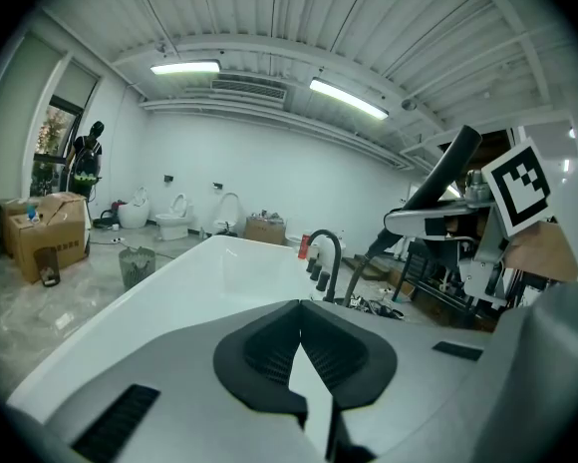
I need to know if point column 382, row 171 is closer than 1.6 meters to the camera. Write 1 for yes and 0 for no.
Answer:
0
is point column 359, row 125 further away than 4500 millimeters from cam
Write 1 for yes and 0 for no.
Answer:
0
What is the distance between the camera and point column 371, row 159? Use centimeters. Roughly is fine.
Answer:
346 centimeters
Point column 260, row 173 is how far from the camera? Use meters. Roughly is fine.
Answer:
3.23 meters
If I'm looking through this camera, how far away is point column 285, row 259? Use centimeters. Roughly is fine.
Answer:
140 centimeters
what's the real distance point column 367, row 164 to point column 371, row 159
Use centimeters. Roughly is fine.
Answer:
21 centimeters
